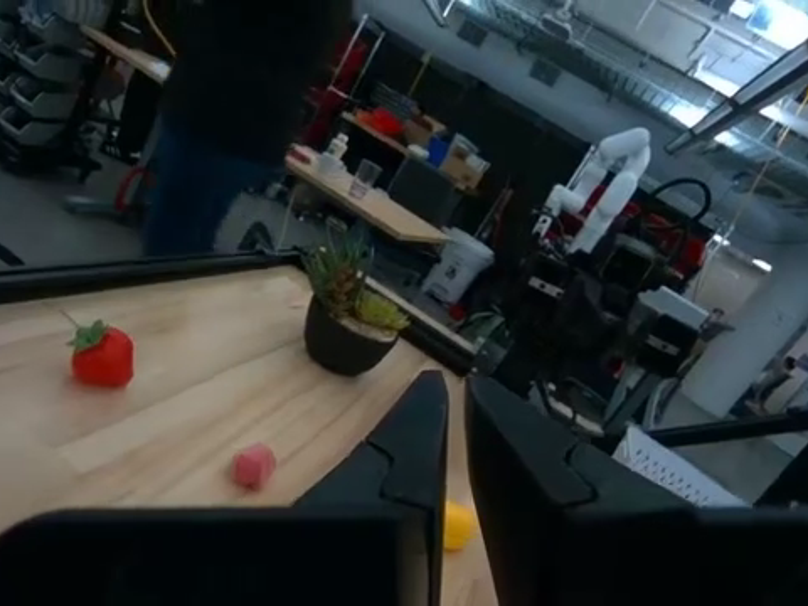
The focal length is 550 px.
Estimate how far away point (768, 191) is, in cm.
432.3
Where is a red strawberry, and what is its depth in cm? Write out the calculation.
Location: (101, 344)
Edges: (101, 322), (101, 386)
Apparent size = 386 - 322 = 64 px
Real size ≈ 4.3 cm
Distance = focal length × real size / apparent size = 550 × 4.3 / 64 = 37.0 cm
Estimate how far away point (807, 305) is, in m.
4.294
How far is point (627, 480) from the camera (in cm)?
6.3
